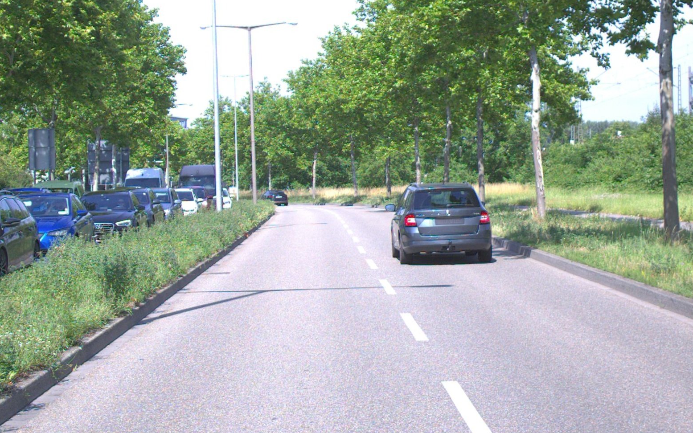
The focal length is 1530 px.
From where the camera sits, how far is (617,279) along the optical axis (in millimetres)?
21252

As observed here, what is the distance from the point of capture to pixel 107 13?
5534 centimetres

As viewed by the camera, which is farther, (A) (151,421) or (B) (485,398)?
(B) (485,398)

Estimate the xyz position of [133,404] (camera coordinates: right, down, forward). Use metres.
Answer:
(-1.45, 1.27, 10.43)

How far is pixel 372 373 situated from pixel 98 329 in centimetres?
306

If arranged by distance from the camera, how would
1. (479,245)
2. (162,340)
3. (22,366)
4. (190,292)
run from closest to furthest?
(22,366)
(162,340)
(190,292)
(479,245)

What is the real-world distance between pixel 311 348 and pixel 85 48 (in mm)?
40292

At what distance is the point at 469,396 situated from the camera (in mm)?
10492

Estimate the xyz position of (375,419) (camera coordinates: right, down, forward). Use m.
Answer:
(0.18, 1.26, 9.60)

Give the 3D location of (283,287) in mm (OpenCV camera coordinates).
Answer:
(-874, 979, 21019)

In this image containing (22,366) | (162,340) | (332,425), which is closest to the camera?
(332,425)

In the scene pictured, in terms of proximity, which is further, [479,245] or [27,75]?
[27,75]

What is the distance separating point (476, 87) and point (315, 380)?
48.7 metres

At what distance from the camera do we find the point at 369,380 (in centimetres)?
1138

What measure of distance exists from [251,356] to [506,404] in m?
3.50

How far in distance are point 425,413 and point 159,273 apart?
10.1 m

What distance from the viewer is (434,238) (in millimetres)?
26210

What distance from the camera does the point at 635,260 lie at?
21.7m

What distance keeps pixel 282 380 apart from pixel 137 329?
15.5 ft

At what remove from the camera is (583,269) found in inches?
928

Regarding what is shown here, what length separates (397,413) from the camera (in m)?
9.81

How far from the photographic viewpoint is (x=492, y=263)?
25.8m

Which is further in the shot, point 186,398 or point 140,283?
point 140,283
